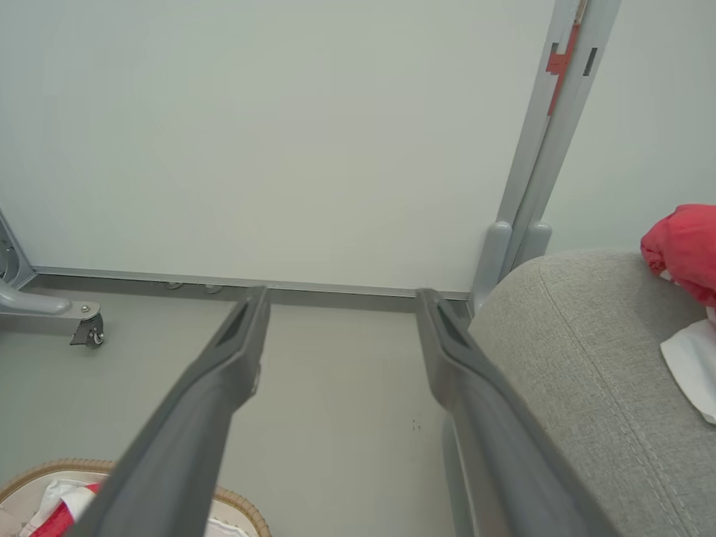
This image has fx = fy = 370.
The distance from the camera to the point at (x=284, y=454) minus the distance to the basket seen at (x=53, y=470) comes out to 0.18 metres.
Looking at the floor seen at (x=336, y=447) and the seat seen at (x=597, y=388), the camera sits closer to the seat.
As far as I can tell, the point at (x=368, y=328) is 0.75 metres from the camera.
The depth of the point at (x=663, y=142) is 0.57 metres.
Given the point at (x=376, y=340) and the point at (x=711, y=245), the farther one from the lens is the point at (x=376, y=340).
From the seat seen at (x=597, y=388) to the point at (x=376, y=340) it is 0.48 metres.
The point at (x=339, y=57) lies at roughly 0.51 metres from the camera.
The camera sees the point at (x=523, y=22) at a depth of 0.49 metres.
